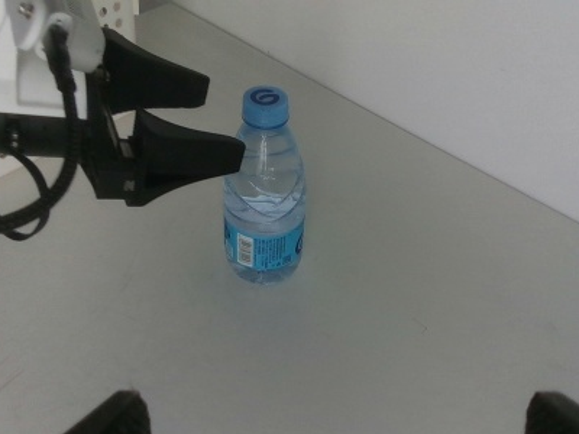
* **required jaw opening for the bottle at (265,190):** 0.060 m
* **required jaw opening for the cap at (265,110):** 0.031 m
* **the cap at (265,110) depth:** 0.442 m
